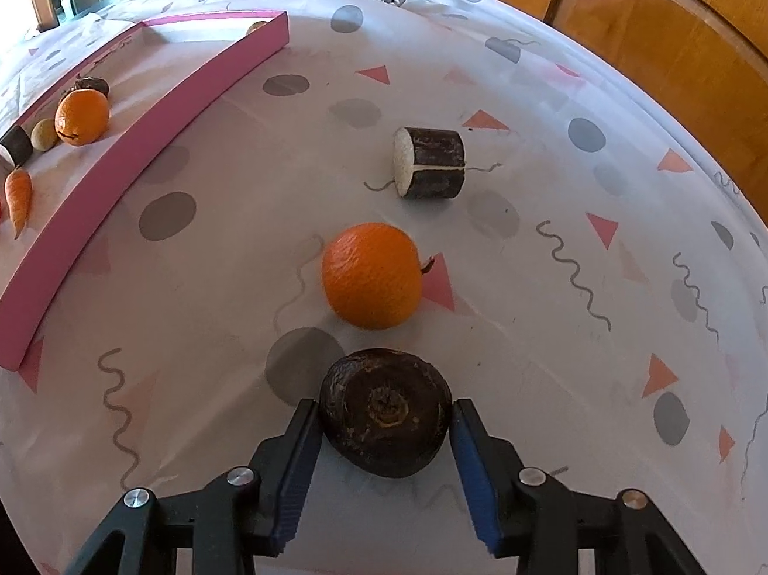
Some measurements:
**Question:** Looking at this photo, what's the depth of the pink-rimmed tray at column 166, row 69, in m?
**Answer:** 0.201 m

**Question:** To grasp the dark round fruit at column 384, row 401, what opening width is needed, in m?
**Answer:** 0.042 m

**Question:** The pink-rimmed tray at column 166, row 69 is how far from the dark round fruit at column 384, row 401, in m?
**Answer:** 0.301 m

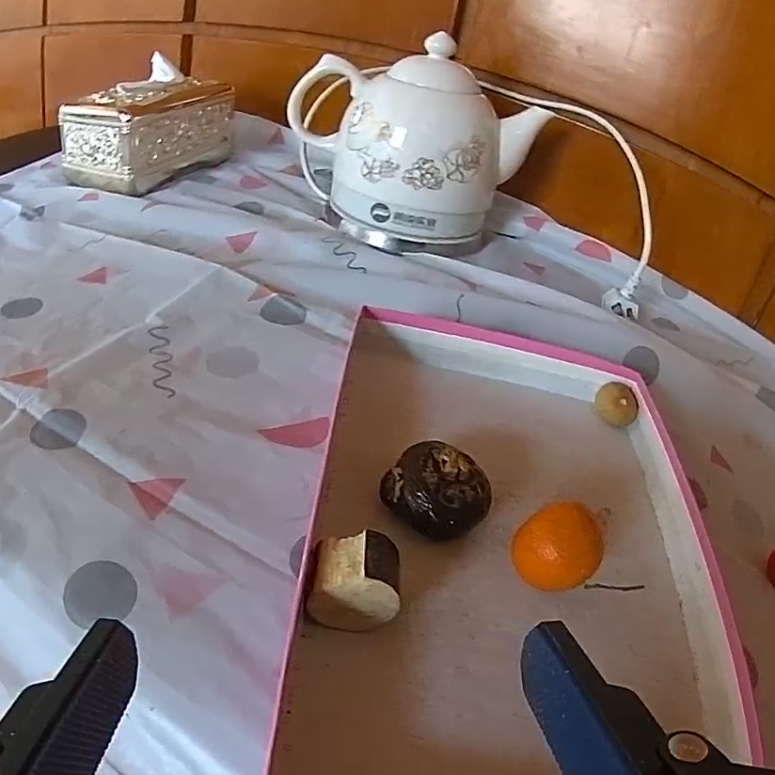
**Question:** Looking at this photo, what's the depth of the white ceramic kettle at column 423, row 149, in m?
**Answer:** 0.407 m

**Question:** To grasp the dark lumpy fruit at column 434, row 488, what opening width is needed, in m?
**Answer:** 0.044 m

**Question:** The dark lumpy fruit at column 434, row 488 is how far from the silver tissue box at column 131, row 136, in m?
**Answer:** 0.454 m

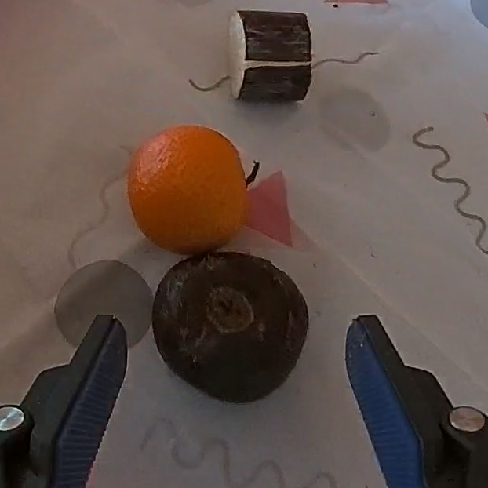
**Question:** Looking at this photo, what's the depth of the small orange at column 187, row 180, in m?
**Answer:** 0.132 m

**Question:** To grasp the small orange at column 187, row 180, what opening width is needed, in m?
**Answer:** 0.034 m

**Question:** The dark round fruit at column 230, row 318 is how far from the small orange at column 187, row 180, in m?
**Answer:** 0.039 m

